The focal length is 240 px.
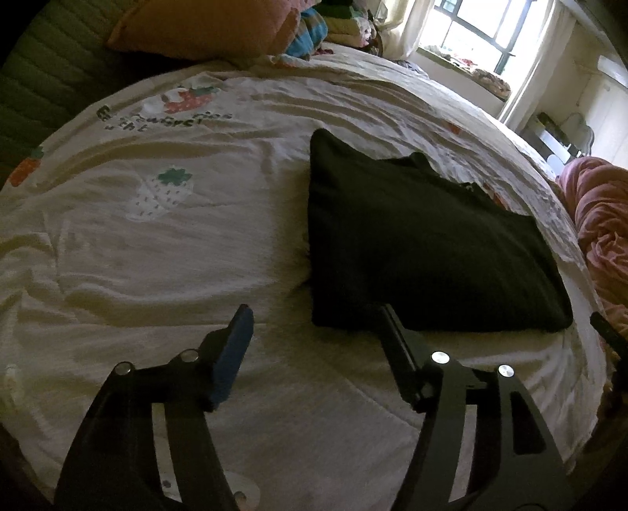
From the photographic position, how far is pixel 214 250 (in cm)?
16.6

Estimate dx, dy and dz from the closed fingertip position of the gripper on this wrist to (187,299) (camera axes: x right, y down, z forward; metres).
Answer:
(-0.079, -0.004, 0.005)

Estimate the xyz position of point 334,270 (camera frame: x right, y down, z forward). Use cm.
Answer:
(1.3, 1.2, 15.1)

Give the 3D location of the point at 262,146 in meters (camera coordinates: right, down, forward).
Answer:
(-0.059, -0.118, 0.255)

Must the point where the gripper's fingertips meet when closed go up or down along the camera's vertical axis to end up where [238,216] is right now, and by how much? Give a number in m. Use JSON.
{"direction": "up", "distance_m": 0.063}

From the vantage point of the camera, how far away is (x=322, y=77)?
1.473 feet

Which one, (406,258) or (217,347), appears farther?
(406,258)

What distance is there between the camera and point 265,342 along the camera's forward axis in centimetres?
13.5

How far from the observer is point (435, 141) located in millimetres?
420

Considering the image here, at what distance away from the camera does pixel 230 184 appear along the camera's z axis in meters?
0.212

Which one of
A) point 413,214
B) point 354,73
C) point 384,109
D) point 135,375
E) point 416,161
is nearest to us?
point 135,375

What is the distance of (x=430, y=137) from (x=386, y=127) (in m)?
0.122

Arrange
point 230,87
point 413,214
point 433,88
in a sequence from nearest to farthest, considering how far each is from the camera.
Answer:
point 413,214
point 230,87
point 433,88

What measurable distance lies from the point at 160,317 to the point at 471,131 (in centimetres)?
90.5

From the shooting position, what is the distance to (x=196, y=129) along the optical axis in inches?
9.92

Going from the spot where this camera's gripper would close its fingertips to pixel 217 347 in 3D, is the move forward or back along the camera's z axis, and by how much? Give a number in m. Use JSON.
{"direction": "back", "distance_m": 0.053}

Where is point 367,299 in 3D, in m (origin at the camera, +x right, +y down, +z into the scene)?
(0.034, 0.031, 0.148)

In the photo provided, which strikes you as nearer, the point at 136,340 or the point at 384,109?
the point at 136,340

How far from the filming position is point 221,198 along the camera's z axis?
0.199 m

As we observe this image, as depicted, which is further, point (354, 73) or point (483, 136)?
point (483, 136)

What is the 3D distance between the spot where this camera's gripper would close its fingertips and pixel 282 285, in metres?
0.040

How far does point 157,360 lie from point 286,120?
12.62 inches

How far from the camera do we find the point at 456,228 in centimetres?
22.1

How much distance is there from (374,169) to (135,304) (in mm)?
254

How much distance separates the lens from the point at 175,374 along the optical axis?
0.064 meters

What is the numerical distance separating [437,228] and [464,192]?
0.145 m

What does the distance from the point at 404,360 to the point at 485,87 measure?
3.165 meters
